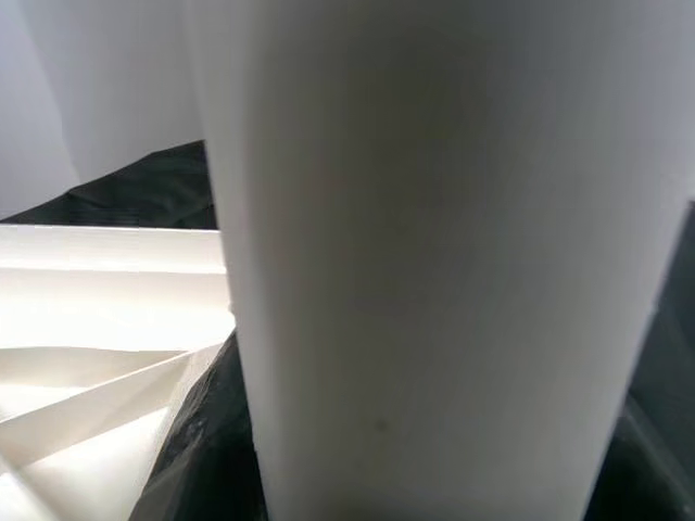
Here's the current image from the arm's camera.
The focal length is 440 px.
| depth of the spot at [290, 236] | 2 inches. |
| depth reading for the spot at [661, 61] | 2 inches. |
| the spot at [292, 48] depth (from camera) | 2 inches. |
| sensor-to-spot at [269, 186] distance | 2 inches. |
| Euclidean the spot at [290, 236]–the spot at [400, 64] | 1 inch. |
